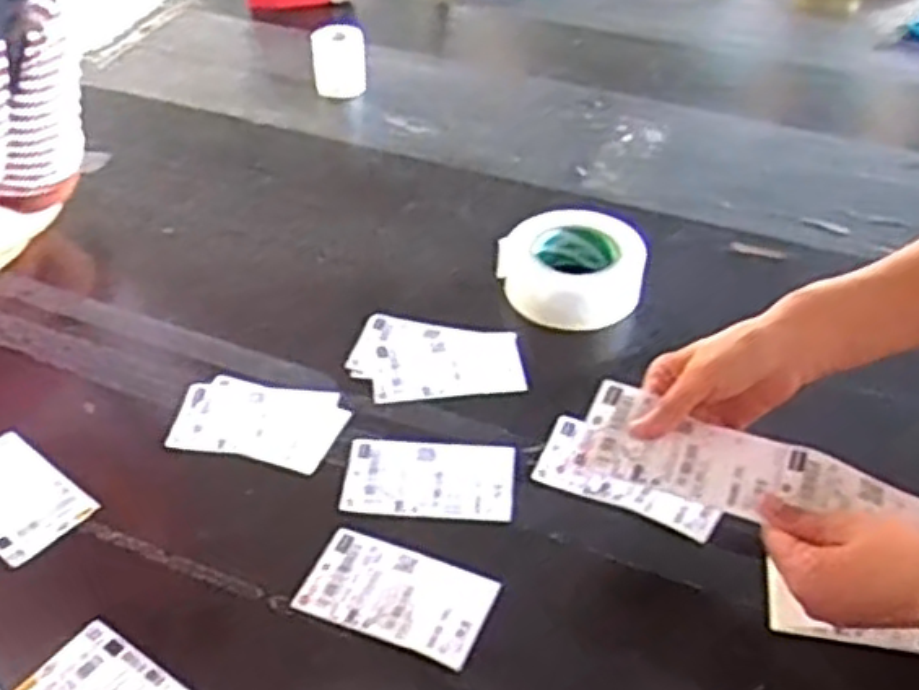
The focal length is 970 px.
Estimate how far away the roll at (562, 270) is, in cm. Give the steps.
Edges: (495, 270), (646, 270)
True size ~ 16.8 cm
Size in the image = 646 - 495 = 151 px
Distance from the camera = focal length * true size / size in the image = 970 * 16.8 / 151 = 107.9 cm
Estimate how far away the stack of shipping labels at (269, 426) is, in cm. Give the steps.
Edges: (179, 406), (338, 437)
True size ~ 15.2 cm
Size in the image = sqrt((338 - 179)**2 + (437 - 406)**2) = 162 px
Distance from the camera = focal length * true size / size in the image = 970 * 15.2 / 162 = 91.0 cm
